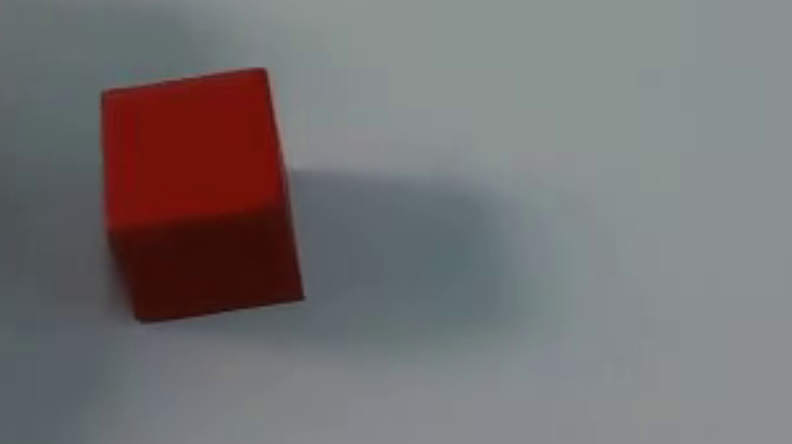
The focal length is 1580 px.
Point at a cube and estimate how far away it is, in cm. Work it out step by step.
Position in the image: (196, 193)
Edge pixels: (177, 79), (213, 312)
Apparent size = √((213 - 177)² + (312 - 79)²) = 236 px
Physical size ≈ 6.7 cm
Depth = focal length · physical size / apparent size = 1580 · 6.7 / 236 = 44.9 cm
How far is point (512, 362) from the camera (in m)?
0.43
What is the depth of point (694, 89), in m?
0.49
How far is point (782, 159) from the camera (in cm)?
47.2
